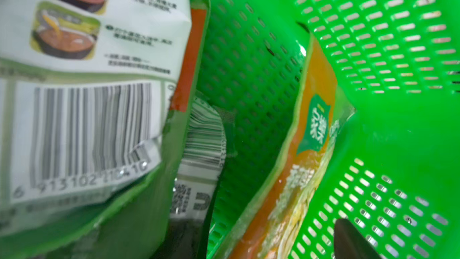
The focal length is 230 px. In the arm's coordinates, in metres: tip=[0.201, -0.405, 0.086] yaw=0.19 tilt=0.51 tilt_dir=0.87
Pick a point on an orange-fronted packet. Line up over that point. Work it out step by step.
Orange-fronted packet: at (298, 173)
Where the gripper would land: (264, 232)
Error right in the image ≈ 0.013 m
Error up in the image ≈ 0.025 m
Image right, in the arm's axes = (cos(yaw), sin(yaw)) = (cos(0.19), sin(0.19)) = (0.982, 0.189)
Image up, in the arm's axes = (-sin(yaw), cos(yaw)) = (-0.189, 0.982)
Move = error right * image right + error up * image up = 0.013 * (0.982, 0.189) + 0.025 * (-0.189, 0.982) = (0.008, 0.027) m
Goal = tip + move = (0.201, -0.405) + (0.008, 0.027) = (0.209, -0.378) m
Length of the move = sqrt(0.008^2 + 0.027^2) = 0.028 m
Already lined up (within 0.02 m)? 0.028 >= 0.02, so no
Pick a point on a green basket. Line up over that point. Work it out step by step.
Green basket: at (434, 117)
Where the gripper would land: (264, 232)
Error right in the image ≈ 0.124 m
Error up in the image ≈ 0.033 m
Image right, in the arm's axes = (cos(yaw), sin(yaw)) = (cos(0.19), sin(0.19)) = (0.982, 0.189)
Image up, in the arm's axes = (-sin(yaw), cos(yaw)) = (-0.189, 0.982)
Move = error right * image right + error up * image up = 0.124 * (0.982, 0.189) + 0.033 * (-0.189, 0.982) = (0.116, 0.056) m
Goal = tip + move = (0.201, -0.405) + (0.116, 0.056) = (0.317, -0.349) m
Length of the move = sqrt(0.116^2 + 0.056^2) = 0.129 m
Already lined up (within 0.02 m)? 0.129 >= 0.02, so no
